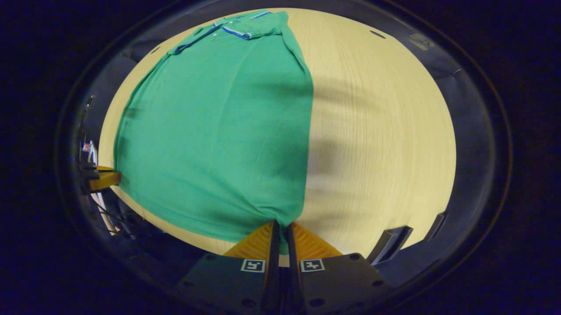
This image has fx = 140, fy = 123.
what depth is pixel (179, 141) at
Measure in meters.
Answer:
0.141 meters
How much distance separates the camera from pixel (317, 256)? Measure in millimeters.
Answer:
72 millimeters
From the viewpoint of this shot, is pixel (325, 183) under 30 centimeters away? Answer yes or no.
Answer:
Yes
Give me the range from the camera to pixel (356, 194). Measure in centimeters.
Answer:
13.4 centimeters
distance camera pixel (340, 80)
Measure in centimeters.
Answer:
13.5 centimeters
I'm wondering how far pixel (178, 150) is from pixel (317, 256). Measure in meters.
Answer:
0.189 meters
